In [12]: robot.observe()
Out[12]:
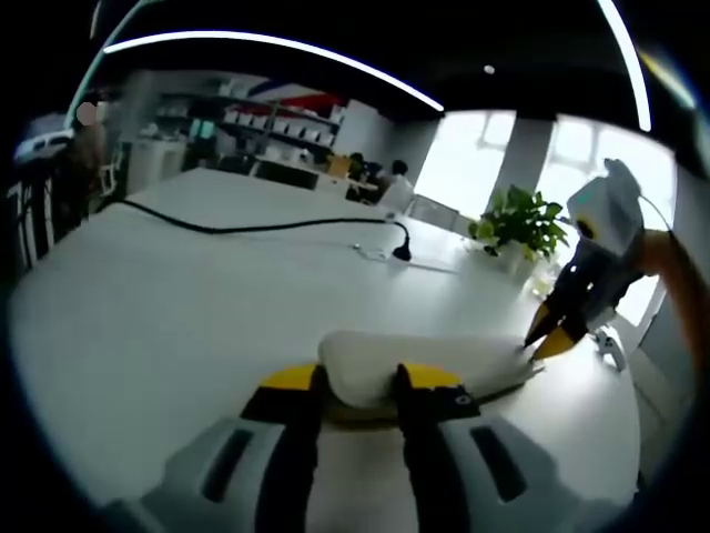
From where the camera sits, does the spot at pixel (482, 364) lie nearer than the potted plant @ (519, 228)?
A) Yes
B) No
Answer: A) Yes
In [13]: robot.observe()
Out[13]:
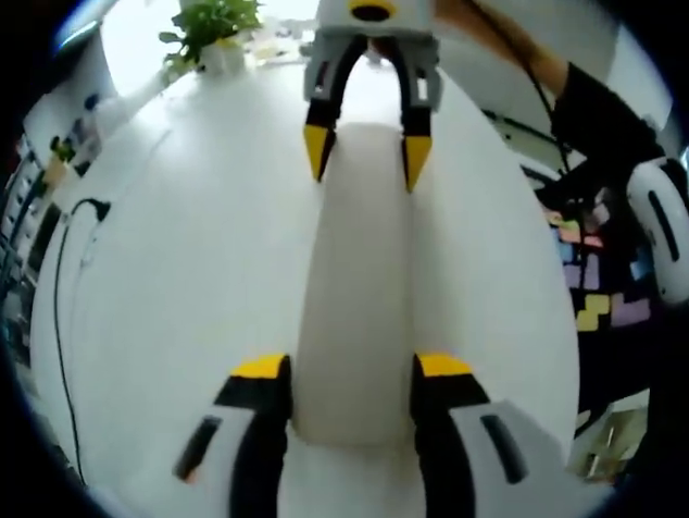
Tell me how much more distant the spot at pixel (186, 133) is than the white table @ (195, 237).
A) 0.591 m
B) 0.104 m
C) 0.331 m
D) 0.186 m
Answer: B) 0.104 m
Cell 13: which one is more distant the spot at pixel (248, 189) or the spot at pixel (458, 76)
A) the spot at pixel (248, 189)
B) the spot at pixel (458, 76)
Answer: B) the spot at pixel (458, 76)
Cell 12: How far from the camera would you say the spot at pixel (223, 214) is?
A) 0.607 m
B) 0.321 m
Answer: B) 0.321 m
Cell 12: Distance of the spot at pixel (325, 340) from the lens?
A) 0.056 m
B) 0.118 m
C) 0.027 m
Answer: B) 0.118 m
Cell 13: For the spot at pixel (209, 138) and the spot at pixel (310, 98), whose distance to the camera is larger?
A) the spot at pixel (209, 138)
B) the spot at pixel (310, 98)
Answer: A) the spot at pixel (209, 138)
